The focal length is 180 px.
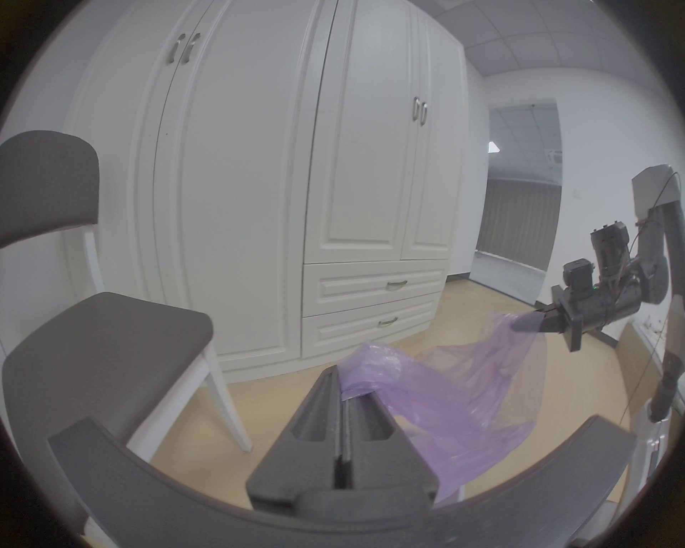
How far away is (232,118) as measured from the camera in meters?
0.32

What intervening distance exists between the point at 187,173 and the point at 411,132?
722mm

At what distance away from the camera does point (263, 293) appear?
1.682ft

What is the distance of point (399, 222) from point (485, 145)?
2340 millimetres

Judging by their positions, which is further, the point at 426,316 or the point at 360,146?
the point at 426,316

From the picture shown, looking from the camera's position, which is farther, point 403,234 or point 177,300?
point 403,234

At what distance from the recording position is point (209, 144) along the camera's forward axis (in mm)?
321

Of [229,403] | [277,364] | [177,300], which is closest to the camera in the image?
[229,403]

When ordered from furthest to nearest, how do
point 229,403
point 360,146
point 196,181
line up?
1. point 360,146
2. point 196,181
3. point 229,403

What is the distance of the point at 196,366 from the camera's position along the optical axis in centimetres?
21.3

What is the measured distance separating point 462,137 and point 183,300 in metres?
1.31

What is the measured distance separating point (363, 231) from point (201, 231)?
47.6 centimetres

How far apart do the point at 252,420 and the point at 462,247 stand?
2435 millimetres

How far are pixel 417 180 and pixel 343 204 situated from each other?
1.126ft

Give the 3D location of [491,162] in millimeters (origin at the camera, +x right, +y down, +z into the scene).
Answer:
(4142, -3117, 3753)

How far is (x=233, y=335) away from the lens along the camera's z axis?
0.51 m

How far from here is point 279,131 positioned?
38.5cm

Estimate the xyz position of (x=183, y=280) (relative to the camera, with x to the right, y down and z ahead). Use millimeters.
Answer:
(-418, 15, 392)

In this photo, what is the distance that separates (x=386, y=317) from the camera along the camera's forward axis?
0.81 m

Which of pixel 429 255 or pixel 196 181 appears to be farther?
pixel 429 255

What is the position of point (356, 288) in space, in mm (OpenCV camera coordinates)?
(50, 47, 667)

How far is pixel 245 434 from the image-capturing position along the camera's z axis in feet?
1.12

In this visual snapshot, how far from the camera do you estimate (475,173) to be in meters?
1.69
